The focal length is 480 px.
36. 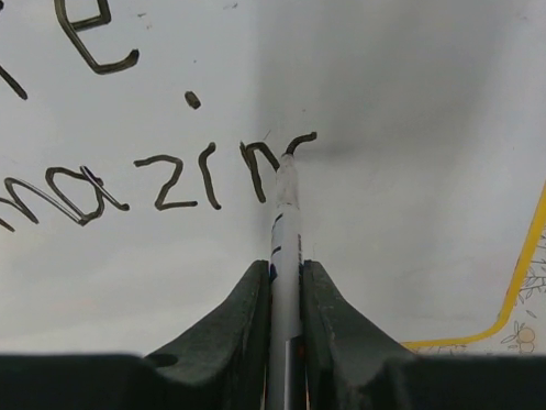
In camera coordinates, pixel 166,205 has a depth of 7.9 in.
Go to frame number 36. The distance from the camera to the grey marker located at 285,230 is 5.9 in.
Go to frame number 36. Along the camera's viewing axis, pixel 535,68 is 5.9 in out.
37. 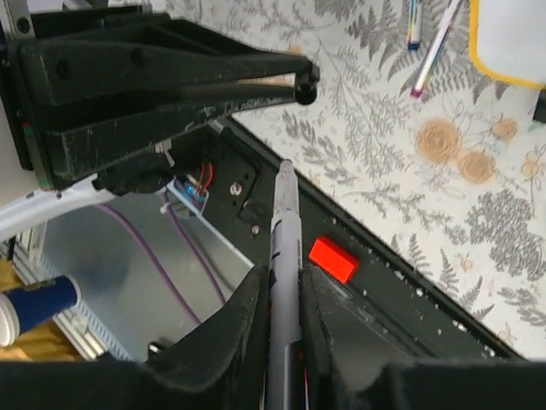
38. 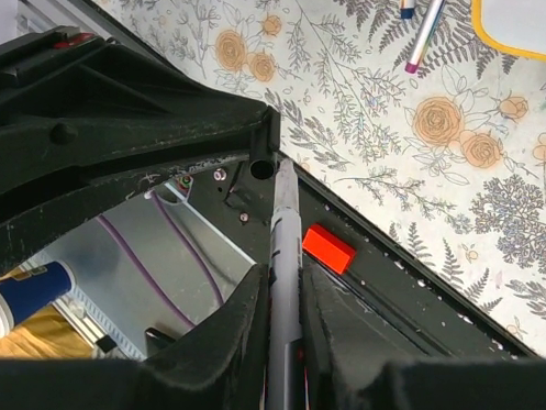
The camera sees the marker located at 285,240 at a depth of 5.7 in.
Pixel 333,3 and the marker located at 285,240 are 12.2 in apart.
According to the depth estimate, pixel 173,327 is 27.9 in from the camera.
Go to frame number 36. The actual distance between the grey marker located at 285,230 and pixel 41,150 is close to 3.9 in.
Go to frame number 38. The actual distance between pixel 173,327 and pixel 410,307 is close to 15.4 in.
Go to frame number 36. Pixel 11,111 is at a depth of 6.6 in.
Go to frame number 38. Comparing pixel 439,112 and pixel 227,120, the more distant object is pixel 439,112.
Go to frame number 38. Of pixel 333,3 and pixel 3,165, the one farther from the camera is pixel 333,3.
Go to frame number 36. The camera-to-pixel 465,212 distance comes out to 7.9 in.
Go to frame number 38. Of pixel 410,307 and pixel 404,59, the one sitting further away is pixel 410,307.
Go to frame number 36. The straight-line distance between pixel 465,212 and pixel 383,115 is 2.6 in.
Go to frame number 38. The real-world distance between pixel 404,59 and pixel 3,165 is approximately 12.0 in.
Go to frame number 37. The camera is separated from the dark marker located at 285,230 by 5.9 in.
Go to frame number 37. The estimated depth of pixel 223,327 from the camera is 3.6 in.
